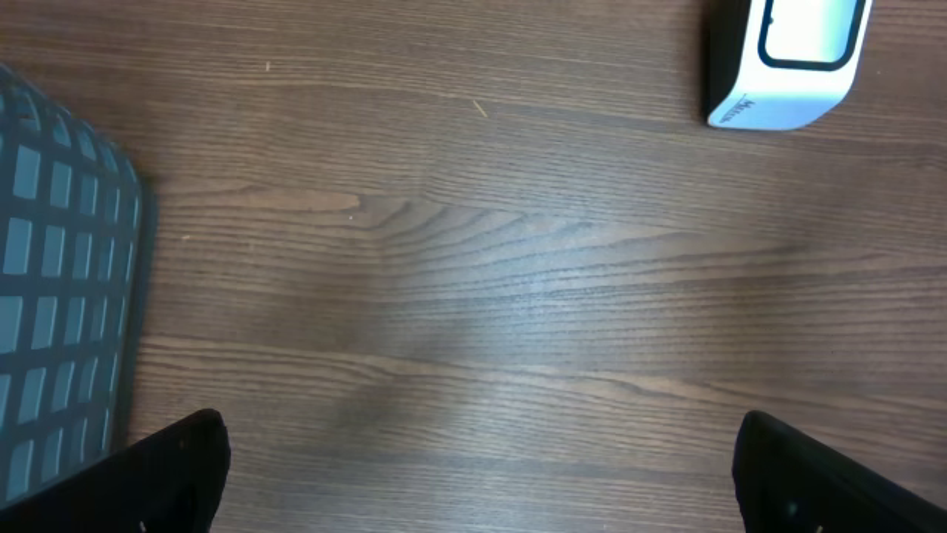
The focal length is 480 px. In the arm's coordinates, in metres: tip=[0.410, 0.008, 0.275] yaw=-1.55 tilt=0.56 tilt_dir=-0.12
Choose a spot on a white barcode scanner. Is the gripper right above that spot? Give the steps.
White barcode scanner: pixel (784, 43)
Where the gripper would land: (442, 347)
Error right in the image ≈ 0.242 m
Error up in the image ≈ 0.224 m
Image right, in the arm's axes = (cos(yaw), sin(yaw)) = (cos(-1.55), sin(-1.55)) = (0.021, -1.000)
Image up, in the arm's axes = (-sin(yaw), cos(yaw)) = (1.000, 0.021)
Move = error right × image right + error up × image up = 0.242 × (0.021, -1.000) + 0.224 × (1.000, 0.021) = (0.229, -0.237) m
Goal = tip + move = (0.410, 0.008) + (0.229, -0.237) = (0.639, -0.229) m
Length of the move = √(0.229² + (-0.237)²) = 0.330 m
Lined up (within 0.02 m)? 0.330 ≥ 0.02, so no
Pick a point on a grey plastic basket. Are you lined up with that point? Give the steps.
Grey plastic basket: pixel (77, 206)
Where the gripper would land: (442, 347)
Error right in the image ≈ -0.213 m
Error up in the image ≈ 0.084 m
Image right, in the arm's axes = (cos(yaw), sin(yaw)) = (cos(-1.55), sin(-1.55)) = (0.021, -1.000)
Image up, in the arm's axes = (-sin(yaw), cos(yaw)) = (1.000, 0.021)
Move = error right × image right + error up × image up = -0.213 × (0.021, -1.000) + 0.084 × (1.000, 0.021) = (0.080, 0.215) m
Goal = tip + move = (0.410, 0.008) + (0.080, 0.215) = (0.490, 0.223) m
Length of the move = √(0.080² + 0.215²) = 0.229 m
Lined up (within 0.02 m)? 0.229 ≥ 0.02, so no
